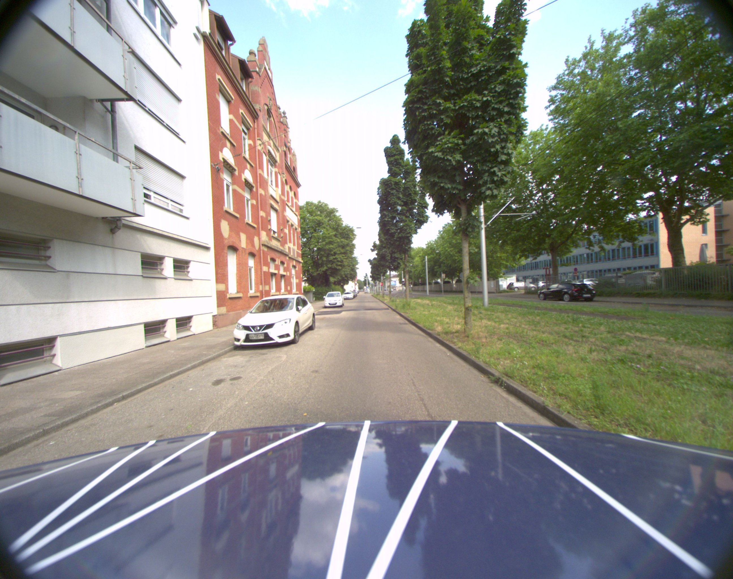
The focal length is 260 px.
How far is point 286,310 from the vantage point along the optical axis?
10343mm

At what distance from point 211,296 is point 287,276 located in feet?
33.9

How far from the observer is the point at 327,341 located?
8.64m

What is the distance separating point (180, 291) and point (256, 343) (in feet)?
14.3

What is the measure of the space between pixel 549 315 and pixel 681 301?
11806mm

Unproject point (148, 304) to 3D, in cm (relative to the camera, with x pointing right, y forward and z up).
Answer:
(-658, 771, -37)

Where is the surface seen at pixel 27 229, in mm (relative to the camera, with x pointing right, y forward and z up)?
(-6591, 4986, 1205)

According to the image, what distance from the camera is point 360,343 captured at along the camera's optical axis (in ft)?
26.8

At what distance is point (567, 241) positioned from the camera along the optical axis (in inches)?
1070

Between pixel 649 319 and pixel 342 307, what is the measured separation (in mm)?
19382

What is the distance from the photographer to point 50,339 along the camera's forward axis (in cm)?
528

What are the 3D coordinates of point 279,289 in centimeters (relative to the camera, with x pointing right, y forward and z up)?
(-649, 1898, 20)

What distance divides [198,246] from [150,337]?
3795 mm

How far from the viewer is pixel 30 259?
5.16 metres

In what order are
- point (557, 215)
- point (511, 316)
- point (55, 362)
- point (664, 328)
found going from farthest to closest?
point (557, 215) → point (511, 316) → point (664, 328) → point (55, 362)

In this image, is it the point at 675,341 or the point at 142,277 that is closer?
the point at 675,341

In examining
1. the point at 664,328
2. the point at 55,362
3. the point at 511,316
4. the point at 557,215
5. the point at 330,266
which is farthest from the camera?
the point at 330,266

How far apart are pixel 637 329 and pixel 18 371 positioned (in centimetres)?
1483

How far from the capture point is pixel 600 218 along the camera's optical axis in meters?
20.5

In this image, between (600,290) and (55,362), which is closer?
(55,362)

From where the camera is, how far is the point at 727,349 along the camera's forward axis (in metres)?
5.12

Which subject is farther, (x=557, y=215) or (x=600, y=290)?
(x=557, y=215)

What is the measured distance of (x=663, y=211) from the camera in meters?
17.7
